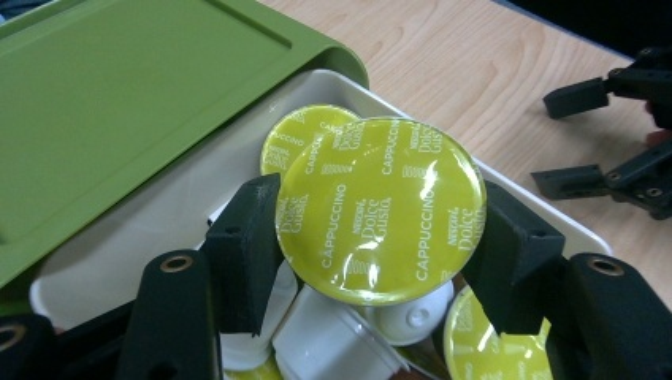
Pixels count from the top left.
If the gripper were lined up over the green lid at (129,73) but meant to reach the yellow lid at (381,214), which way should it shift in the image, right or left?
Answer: Right
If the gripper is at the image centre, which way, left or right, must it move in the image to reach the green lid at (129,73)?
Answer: Left
